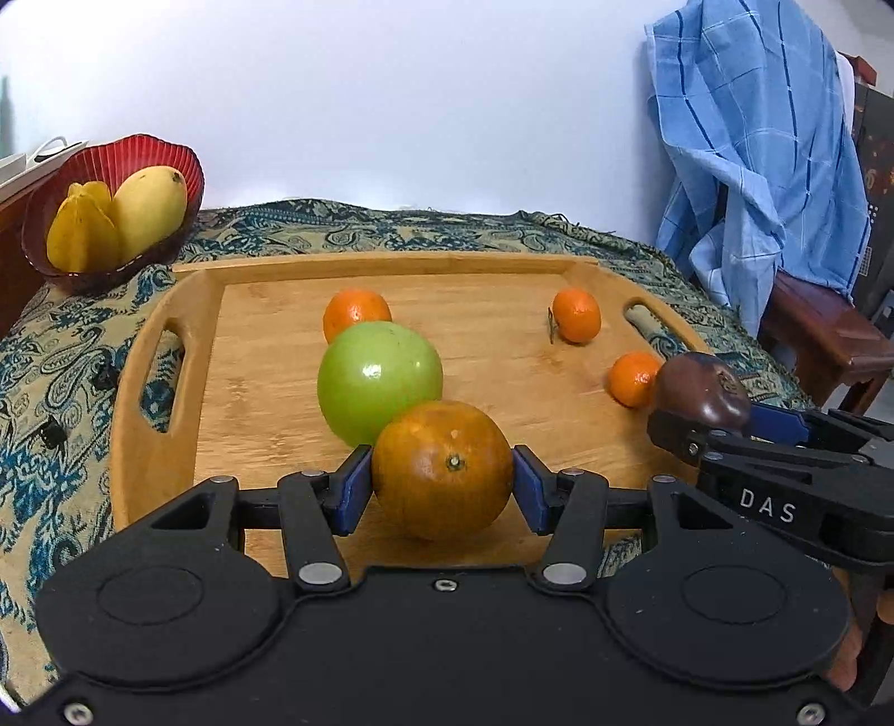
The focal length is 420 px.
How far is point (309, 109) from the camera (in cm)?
49.4
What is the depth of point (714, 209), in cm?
62.7
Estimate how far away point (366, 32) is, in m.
0.442
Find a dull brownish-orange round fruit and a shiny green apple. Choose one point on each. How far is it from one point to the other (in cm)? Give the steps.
Dull brownish-orange round fruit: at (443, 469), depth ≈ 12.9 cm
Shiny green apple: at (380, 383), depth ≈ 17.2 cm
Gap across the image ≈ 3.6 cm
Depth gap = 17.2 − 12.9 = 4.3 cm
Distance = √(gap across the image² + depth gap²) = √(3.6² + 4.3²) = 5.6 cm
